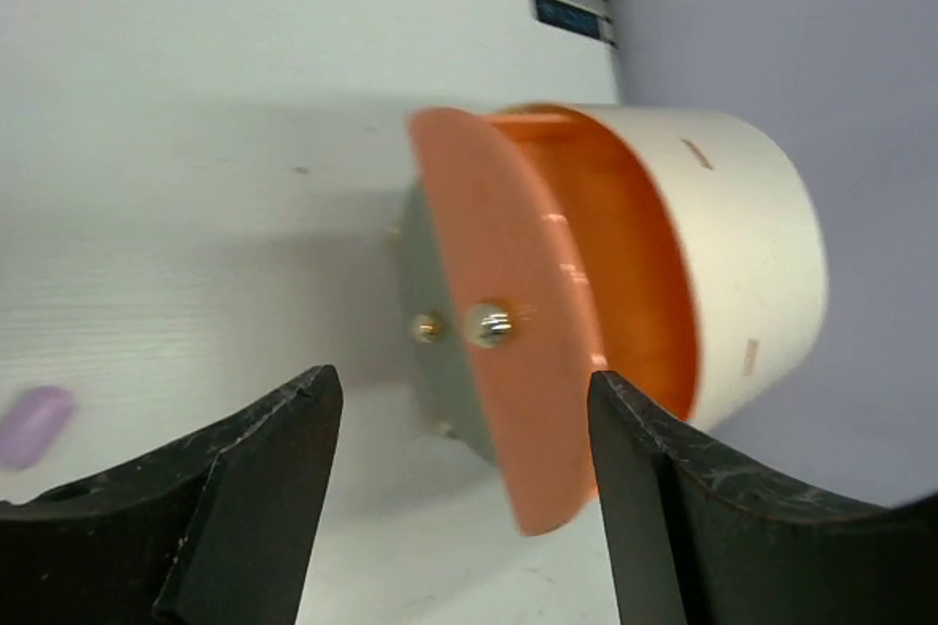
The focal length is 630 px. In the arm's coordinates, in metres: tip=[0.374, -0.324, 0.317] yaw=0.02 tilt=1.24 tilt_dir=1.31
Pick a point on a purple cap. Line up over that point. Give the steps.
Purple cap: at (27, 430)
Where the gripper would land: (167, 436)
Offset right in the picture ≈ -0.070 m
Offset up in the picture ≈ -0.001 m
Picture right, in the arm's axes = (cos(yaw), sin(yaw)) = (cos(0.02), sin(0.02)) = (1.000, 0.020)
Picture up, in the arm's axes = (-sin(yaw), cos(yaw)) = (-0.020, 1.000)
Move = offset right * picture right + offset up * picture up = -0.070 * (1.000, 0.020) + (-0.001) * (-0.020, 1.000) = (-0.070, -0.002) m
Goal = tip + move = (0.374, -0.324) + (-0.070, -0.002) = (0.304, -0.326) m
Distance to move = sqrt((-0.070)^2 + (-0.002)^2) = 0.070 m
Lined up before moving (within 0.02 m)? 0.070 >= 0.02, so no
